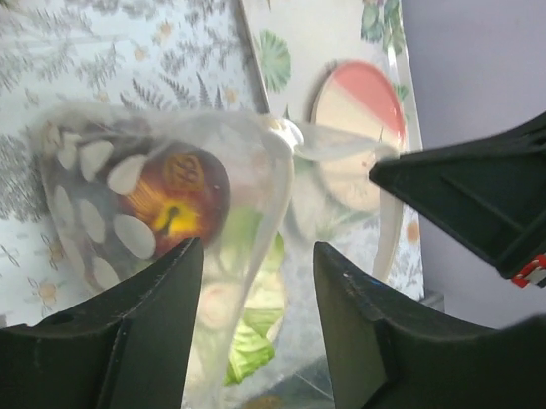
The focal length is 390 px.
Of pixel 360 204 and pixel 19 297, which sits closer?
pixel 19 297

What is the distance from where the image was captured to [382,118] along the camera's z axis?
59.3cm

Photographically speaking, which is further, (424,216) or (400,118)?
(400,118)

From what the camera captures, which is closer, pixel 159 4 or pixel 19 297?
pixel 19 297

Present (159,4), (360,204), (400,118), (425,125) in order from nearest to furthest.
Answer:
(159,4)
(360,204)
(400,118)
(425,125)

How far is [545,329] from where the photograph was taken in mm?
35

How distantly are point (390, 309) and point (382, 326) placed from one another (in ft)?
0.043

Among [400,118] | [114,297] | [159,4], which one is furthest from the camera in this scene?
[400,118]

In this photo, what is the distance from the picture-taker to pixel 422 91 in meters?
0.690

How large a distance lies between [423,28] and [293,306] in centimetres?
51.9

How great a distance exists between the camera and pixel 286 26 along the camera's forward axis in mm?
479

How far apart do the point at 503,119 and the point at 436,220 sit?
491 millimetres

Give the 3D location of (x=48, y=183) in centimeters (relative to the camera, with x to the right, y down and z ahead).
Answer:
(-17.1, -1.6, 29.0)

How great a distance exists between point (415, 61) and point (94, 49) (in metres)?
0.550

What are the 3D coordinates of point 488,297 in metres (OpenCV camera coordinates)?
(0.372, 0.160, 0.681)

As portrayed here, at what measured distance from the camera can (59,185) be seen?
0.277 meters

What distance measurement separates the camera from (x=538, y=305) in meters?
0.622

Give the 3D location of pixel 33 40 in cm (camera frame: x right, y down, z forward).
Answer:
(-19.9, -13.6, 31.3)

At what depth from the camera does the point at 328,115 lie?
20.31 inches

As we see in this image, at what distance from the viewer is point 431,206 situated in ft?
0.710

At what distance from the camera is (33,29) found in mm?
313

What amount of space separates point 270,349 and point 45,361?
0.253 meters

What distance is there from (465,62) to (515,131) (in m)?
0.492
